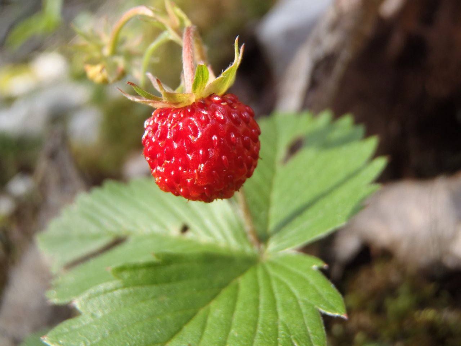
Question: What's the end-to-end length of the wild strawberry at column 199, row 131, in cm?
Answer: 1.7 centimeters

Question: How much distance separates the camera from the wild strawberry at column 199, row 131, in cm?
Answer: 6.2 centimeters

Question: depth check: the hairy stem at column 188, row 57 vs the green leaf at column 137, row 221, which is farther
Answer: the green leaf

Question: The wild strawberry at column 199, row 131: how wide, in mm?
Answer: 11 millimeters

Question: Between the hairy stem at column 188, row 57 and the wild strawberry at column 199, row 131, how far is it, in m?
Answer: 0.008 meters

